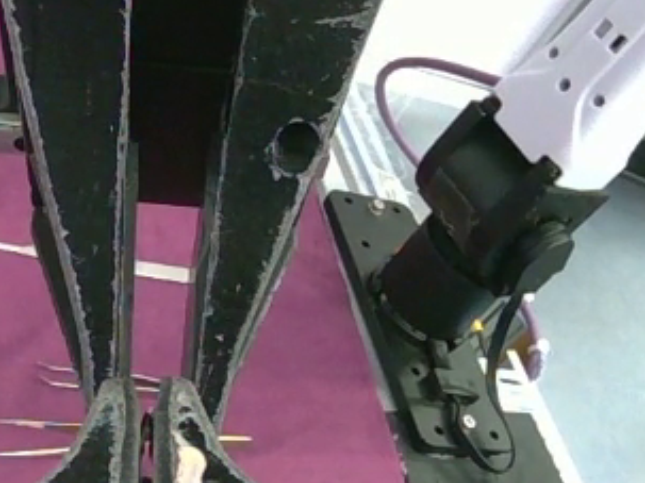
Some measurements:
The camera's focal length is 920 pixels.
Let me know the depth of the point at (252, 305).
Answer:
163 mm
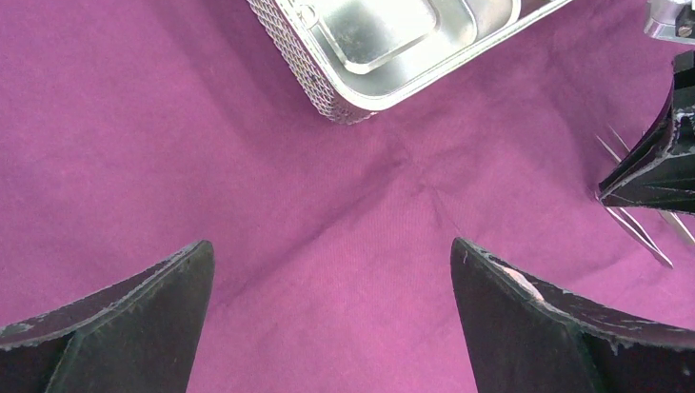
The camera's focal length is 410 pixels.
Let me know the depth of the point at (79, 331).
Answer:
71 mm
